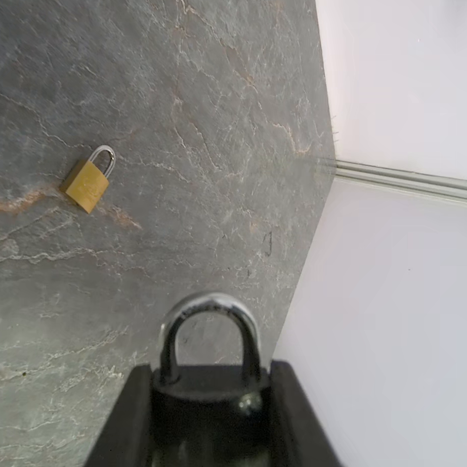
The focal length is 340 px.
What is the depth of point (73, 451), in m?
0.26
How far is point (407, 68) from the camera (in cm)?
56.4
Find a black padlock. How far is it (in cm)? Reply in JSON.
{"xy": [208, 423], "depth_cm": 7.7}
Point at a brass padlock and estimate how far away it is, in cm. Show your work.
Position in the image: (87, 184)
Endpoints: (74, 202), (110, 147)
Size in the image = √((110 - 74)² + (202 - 147)²) = 66 px
True size ≈ 4.5 cm
Distance = focal length · true size / size in the image = 340 · 4.5 / 66 = 23.2 cm
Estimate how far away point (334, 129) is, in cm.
76.1
